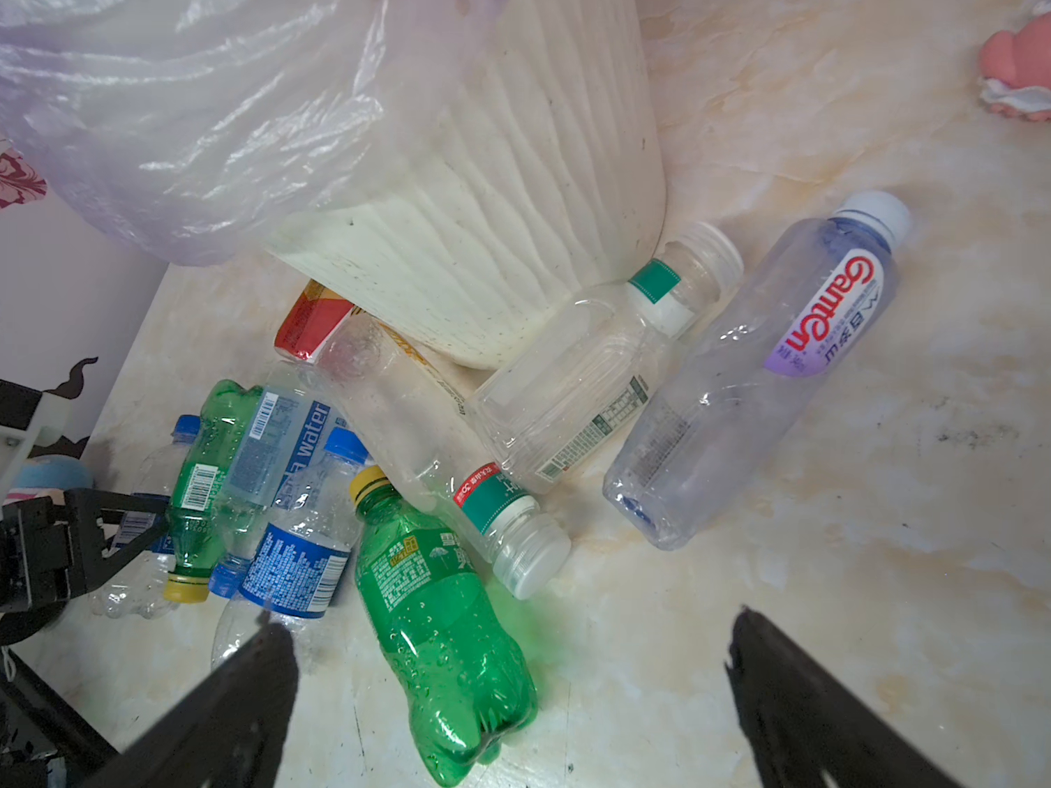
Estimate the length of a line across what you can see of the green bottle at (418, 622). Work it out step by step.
Physical span ≈ 5.9 cm
Edge pixels: (377, 638), (488, 597)
Apparent span = √((488 − 377)² + (638 − 597)²) = 118 px
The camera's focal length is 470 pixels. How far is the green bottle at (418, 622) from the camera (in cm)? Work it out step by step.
Distance from the camera = focal length × physical span / apparent span = 470 × 5.9 / 118 = 23.5 cm
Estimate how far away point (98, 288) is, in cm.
65.7
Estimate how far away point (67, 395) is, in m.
0.639
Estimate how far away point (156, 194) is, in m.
0.149
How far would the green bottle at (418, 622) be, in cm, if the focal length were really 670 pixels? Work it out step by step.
Distance from the camera = focal length × physical span / apparent span = 670 × 5.9 / 118 = 33.5 cm
